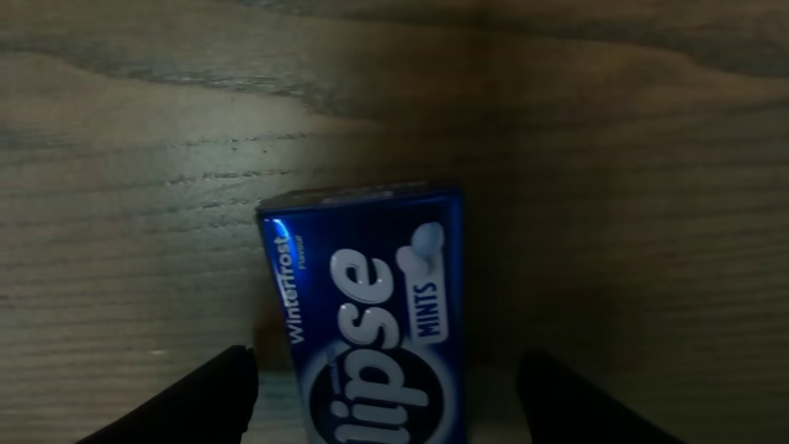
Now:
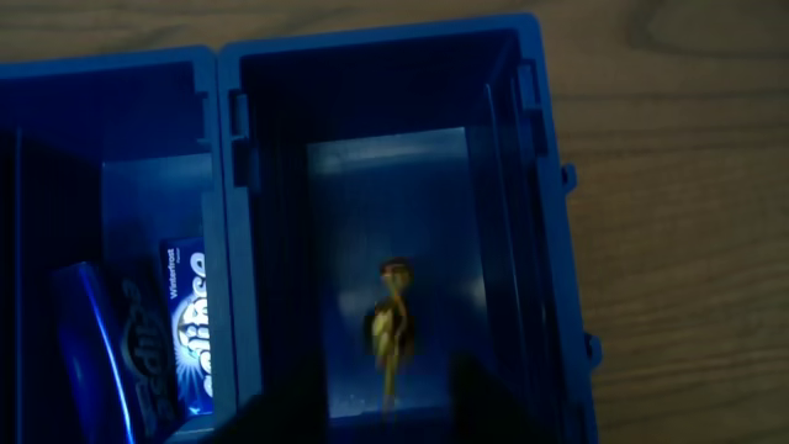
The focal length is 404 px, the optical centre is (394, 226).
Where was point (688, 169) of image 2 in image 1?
out of view
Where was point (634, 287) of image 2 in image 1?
out of view
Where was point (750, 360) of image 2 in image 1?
out of view
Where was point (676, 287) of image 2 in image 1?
out of view
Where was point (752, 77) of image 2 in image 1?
out of view
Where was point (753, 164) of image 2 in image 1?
out of view
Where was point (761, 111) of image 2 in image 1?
out of view
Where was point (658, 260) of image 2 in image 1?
out of view
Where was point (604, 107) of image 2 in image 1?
out of view
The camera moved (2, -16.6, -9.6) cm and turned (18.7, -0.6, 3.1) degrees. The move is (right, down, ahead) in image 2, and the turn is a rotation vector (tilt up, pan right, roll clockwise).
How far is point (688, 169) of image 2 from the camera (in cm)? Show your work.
Same point in image 1: out of view, so can't triangulate
Depth: about 20.6 cm
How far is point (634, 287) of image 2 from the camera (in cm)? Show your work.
Same point in image 1: out of view, so can't triangulate
Depth: about 20.1 cm
